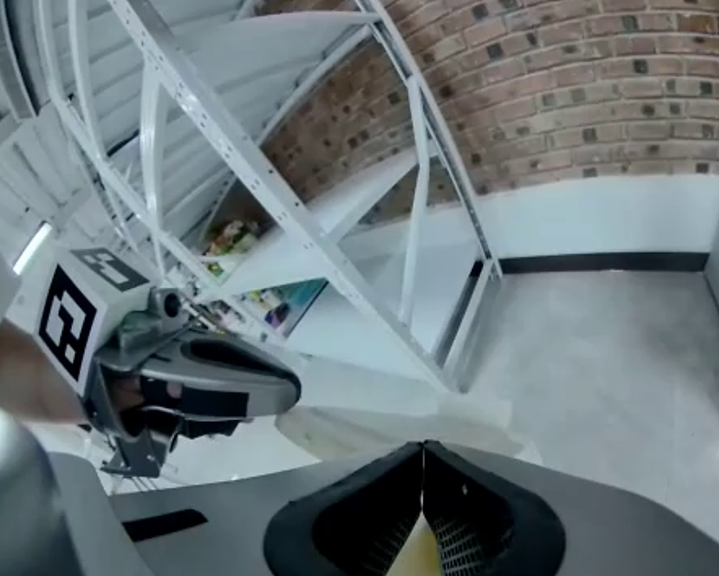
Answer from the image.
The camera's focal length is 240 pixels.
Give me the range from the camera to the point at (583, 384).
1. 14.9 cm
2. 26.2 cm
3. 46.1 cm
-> 3
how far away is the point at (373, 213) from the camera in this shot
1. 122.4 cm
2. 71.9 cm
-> 1
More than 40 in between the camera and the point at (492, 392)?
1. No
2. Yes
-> 1
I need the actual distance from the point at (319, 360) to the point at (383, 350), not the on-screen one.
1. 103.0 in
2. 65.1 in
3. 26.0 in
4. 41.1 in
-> 3
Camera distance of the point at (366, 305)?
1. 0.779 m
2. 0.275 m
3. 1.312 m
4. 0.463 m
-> 4
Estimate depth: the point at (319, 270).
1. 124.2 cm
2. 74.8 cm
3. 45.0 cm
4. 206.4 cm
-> 3
